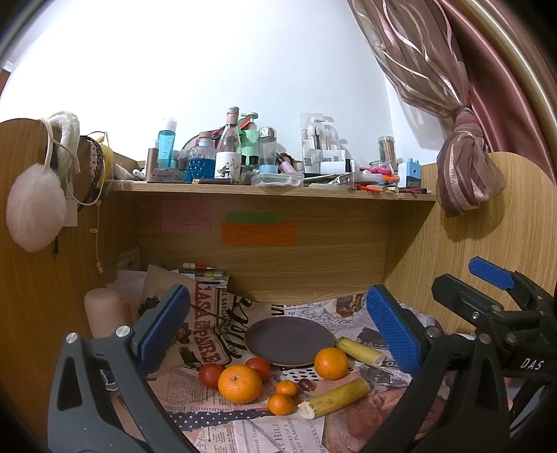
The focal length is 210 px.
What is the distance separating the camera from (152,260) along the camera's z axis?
542 millimetres

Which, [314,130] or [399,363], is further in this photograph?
[314,130]

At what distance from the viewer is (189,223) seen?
556mm

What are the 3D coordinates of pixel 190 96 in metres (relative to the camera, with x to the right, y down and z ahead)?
(-0.271, -0.395, 0.535)

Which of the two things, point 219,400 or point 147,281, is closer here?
point 219,400

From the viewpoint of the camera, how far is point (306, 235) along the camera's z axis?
23.98 inches

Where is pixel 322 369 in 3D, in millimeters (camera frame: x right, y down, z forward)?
(74, 247, 298)

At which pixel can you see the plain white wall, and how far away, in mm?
(244, 70), 552 mm

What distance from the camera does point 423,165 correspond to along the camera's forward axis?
46.6 cm

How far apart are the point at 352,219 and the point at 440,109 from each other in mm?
411

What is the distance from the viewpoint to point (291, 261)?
1.997 ft

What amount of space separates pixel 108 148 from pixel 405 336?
0.507 metres

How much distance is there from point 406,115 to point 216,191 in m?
0.651

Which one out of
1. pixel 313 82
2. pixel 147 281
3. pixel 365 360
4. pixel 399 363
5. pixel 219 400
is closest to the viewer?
pixel 399 363

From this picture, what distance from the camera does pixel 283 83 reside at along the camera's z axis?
22.65 inches

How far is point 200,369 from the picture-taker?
284 millimetres

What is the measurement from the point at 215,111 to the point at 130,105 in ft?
1.035

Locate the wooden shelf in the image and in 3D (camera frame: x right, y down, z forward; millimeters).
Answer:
[272,192], at (-11, -56, 368)

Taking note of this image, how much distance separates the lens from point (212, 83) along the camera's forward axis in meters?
0.542
